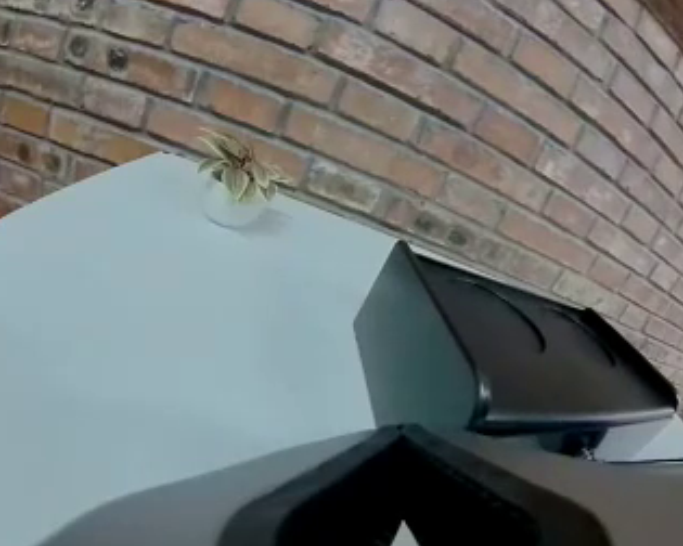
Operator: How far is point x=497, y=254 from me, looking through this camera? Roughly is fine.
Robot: ~0.50 m
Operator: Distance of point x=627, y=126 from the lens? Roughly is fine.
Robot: ~0.38 m
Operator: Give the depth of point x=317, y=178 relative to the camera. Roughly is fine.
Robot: ~0.44 m
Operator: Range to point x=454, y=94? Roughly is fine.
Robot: ~0.38 m
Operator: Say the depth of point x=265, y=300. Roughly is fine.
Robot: ~0.25 m
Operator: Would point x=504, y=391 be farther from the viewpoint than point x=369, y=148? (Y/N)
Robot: N
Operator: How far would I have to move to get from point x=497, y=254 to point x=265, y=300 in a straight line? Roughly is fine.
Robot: ~0.40 m
